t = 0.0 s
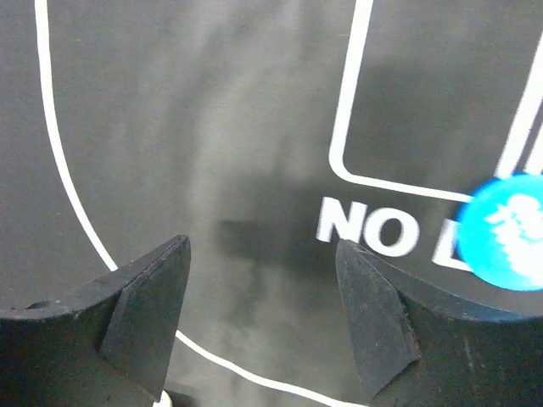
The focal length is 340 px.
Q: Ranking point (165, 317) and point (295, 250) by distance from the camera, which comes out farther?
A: point (295, 250)
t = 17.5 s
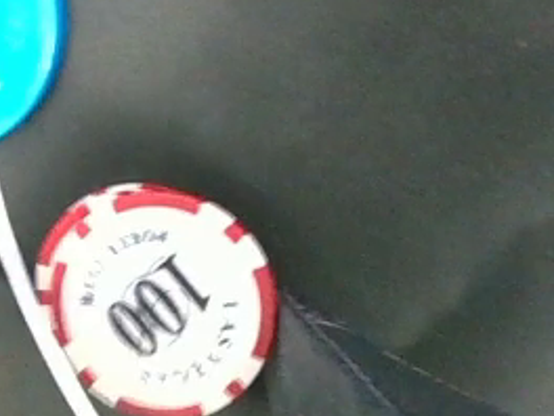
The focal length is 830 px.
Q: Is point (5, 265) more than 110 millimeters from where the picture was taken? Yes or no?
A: yes
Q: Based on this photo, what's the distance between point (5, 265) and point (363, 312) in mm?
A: 69 millimeters
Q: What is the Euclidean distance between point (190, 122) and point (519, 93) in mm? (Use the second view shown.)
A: 52 millimeters
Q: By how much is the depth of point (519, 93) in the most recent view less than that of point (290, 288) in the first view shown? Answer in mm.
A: 37 millimeters
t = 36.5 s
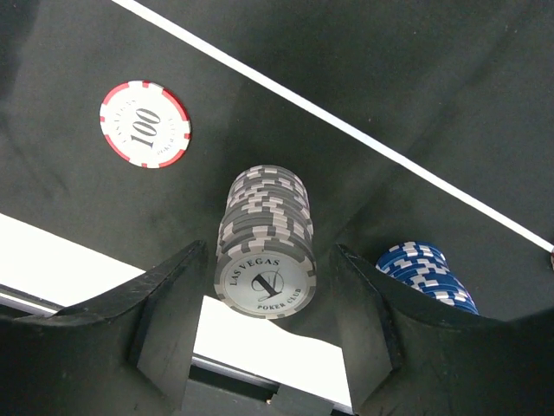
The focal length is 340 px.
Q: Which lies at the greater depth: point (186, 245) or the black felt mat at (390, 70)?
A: point (186, 245)
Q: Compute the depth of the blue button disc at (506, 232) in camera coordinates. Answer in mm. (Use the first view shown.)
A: 140 millimeters
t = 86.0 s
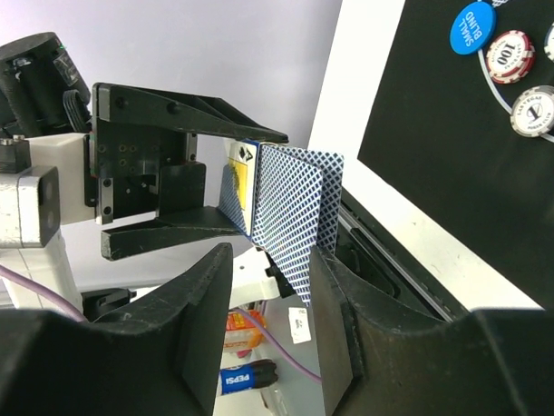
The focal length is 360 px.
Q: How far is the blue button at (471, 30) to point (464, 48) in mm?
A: 17 millimeters
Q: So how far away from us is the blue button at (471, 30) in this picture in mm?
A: 361 millimeters
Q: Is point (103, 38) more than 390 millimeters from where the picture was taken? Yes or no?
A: yes
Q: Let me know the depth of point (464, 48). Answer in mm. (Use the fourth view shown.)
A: 369 millimeters
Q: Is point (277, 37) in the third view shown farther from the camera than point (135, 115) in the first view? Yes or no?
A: no
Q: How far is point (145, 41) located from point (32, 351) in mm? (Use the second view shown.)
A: 69 millimeters
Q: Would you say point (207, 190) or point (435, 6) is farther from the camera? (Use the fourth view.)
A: point (207, 190)
